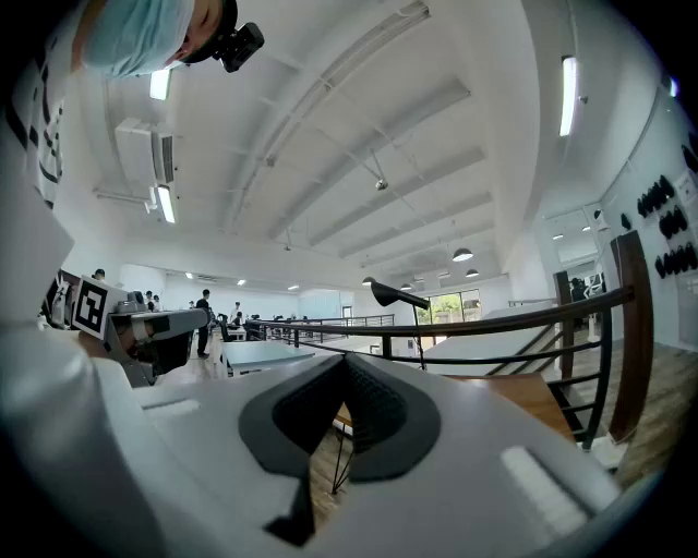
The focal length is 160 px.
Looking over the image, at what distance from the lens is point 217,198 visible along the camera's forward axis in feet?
10.586

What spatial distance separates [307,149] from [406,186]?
2.397 meters

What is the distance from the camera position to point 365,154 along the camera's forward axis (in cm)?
253.9

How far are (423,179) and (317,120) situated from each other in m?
2.540

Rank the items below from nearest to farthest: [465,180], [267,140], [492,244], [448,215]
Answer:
1. [267,140]
2. [465,180]
3. [448,215]
4. [492,244]

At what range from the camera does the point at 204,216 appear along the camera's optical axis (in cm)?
372.9

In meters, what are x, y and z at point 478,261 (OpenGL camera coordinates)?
(5.938, 0.561, -6.229)

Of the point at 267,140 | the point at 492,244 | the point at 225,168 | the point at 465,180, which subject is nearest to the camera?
the point at 267,140

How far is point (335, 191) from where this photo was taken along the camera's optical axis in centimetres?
370.5

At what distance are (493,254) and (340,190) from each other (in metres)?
7.063

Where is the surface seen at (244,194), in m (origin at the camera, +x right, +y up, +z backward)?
(-2.139, 1.685, -3.014)

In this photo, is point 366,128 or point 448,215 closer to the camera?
point 366,128

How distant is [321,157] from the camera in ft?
8.833

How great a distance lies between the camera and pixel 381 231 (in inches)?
226.01

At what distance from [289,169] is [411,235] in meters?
4.575

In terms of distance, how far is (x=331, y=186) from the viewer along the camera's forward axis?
322.2 cm

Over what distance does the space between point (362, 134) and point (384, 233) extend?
3838mm

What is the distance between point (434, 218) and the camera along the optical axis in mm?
4580

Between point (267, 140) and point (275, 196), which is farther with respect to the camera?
point (275, 196)

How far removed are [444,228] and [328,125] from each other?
488.9cm

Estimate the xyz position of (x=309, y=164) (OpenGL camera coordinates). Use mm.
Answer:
(-696, 2113, -2812)

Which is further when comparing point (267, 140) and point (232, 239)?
point (232, 239)

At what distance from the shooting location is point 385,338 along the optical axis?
4.254ft
